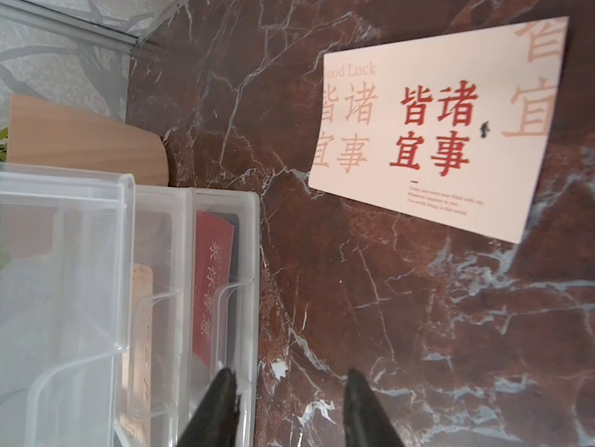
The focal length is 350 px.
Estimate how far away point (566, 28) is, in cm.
14.9
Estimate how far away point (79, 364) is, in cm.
14.9
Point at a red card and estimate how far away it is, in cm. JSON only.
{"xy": [206, 257], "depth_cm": 30.1}
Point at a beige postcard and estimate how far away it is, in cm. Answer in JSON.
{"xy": [438, 109], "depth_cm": 19.3}
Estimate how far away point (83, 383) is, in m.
0.150
